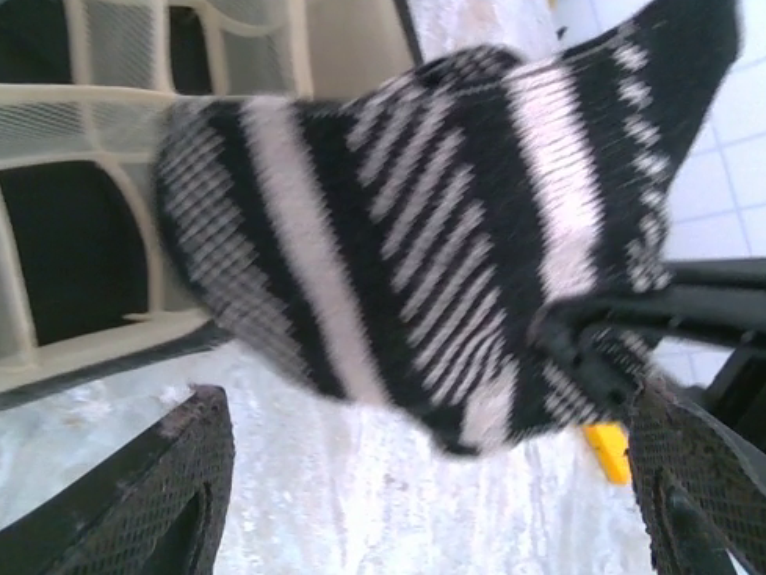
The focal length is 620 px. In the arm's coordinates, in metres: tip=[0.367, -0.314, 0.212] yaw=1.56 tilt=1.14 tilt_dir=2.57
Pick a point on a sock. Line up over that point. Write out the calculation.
Sock: pixel (383, 240)
Going straight down, the gripper lands at: (2, 443)
Gap right in the image ≈ 0.001 m
Gap up in the image ≈ 0.032 m
Image right, in the arm's axes = (cos(yaw), sin(yaw)) = (cos(1.56), sin(1.56)) = (0.011, 1.000)
Image up, in the arm's axes = (-sin(yaw), cos(yaw)) = (-1.000, 0.011)
Move = gap right × image right + gap up × image up = 0.001 × (0.011, 1.000) + 0.032 × (-1.000, 0.011) = (-0.032, 0.001) m
Goal = tip + move = (0.367, -0.314) + (-0.032, 0.001) = (0.335, -0.313) m
Length of the move = √((-0.032)² + 0.001²) = 0.032 m
Lined up already (within 0.02 m)? 0.032 ≥ 0.02, so no
